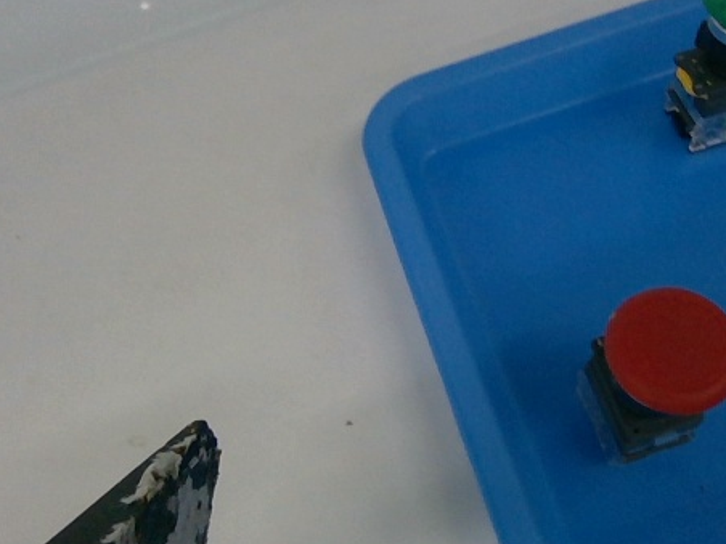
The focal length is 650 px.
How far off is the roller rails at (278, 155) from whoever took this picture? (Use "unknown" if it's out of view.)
unknown
Find the red button. Give the pixel, then the depth in cm. (Use "unknown" if it's out of view.)
(673, 352), 17.6 cm
how much farther is the surface at (32, 167) compared to the shallow blue tray at (434, 312)
(Use "unknown" if it's out of view.)
13.5 cm, approximately.
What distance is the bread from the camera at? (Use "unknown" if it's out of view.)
unknown
